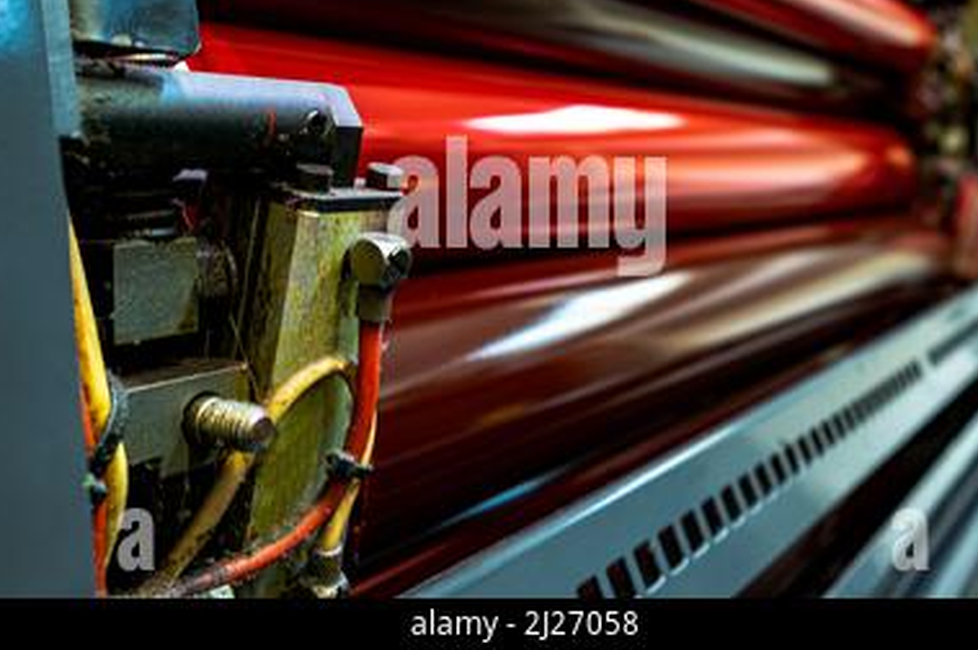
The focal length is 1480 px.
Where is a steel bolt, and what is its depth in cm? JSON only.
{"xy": [228, 424], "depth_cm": 49.7}
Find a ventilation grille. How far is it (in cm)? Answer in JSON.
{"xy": [739, 499], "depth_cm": 82.6}
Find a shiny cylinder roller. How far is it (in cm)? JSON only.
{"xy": [587, 125], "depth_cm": 82.9}
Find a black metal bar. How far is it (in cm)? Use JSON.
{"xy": [212, 122], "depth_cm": 50.0}
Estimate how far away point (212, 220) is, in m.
0.555
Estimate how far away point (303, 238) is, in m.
0.521
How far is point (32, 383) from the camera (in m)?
0.410
